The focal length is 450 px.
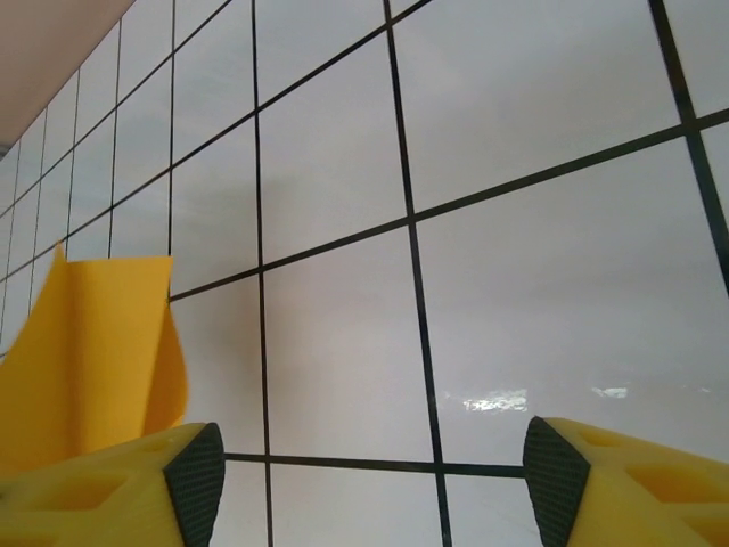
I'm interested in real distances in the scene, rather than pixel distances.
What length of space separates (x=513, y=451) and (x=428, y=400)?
36mm

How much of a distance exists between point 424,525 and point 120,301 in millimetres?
147

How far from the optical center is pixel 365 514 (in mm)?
188

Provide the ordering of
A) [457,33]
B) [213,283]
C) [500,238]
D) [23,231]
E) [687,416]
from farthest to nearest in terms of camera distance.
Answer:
1. [23,231]
2. [213,283]
3. [457,33]
4. [500,238]
5. [687,416]

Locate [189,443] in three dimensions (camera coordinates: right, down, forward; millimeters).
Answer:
(-31, 29, 80)

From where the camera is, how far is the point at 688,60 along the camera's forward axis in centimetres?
13.7

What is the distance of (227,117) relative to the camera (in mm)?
294

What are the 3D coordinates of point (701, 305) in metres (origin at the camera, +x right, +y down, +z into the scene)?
(0.096, 0.008, 0.127)

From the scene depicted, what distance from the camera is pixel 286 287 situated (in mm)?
236

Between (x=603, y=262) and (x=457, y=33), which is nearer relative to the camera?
(x=603, y=262)

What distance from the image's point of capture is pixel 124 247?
36.5cm

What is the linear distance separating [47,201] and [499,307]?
1.785 feet

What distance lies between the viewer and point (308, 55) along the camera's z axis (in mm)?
250

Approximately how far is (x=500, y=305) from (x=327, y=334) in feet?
0.281

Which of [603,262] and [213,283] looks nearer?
[603,262]

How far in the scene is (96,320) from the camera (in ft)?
0.583

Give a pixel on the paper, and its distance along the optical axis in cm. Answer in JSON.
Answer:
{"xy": [91, 354], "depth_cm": 17.4}

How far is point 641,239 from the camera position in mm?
138
